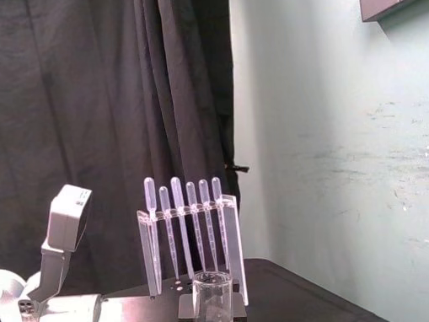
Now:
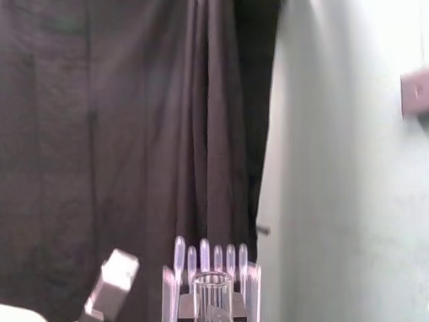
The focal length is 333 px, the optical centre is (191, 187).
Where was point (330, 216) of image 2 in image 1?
[305, 142]
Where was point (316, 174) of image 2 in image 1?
[286, 102]
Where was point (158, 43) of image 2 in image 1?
out of view
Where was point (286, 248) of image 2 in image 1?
[268, 182]
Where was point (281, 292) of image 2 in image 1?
[269, 227]
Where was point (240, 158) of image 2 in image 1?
[206, 96]
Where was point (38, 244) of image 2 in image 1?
[19, 220]
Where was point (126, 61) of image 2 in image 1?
[71, 12]
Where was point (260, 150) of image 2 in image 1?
[227, 87]
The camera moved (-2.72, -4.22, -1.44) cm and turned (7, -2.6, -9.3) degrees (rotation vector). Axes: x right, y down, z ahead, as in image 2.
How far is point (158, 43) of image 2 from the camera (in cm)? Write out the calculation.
Same point in image 1: out of view, so can't triangulate
Estimated depth ≈ 122.1 cm
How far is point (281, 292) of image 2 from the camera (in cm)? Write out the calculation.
Same point in image 1: (269, 227)
Lens distortion: small
Corrected for the turn = (269, 227) rotated by (-7, 2.6, 9.3) degrees = (276, 284)
Shift in y = 284 - 292 = -8 px, too small to triangulate
Estimated depth ≈ 131.7 cm
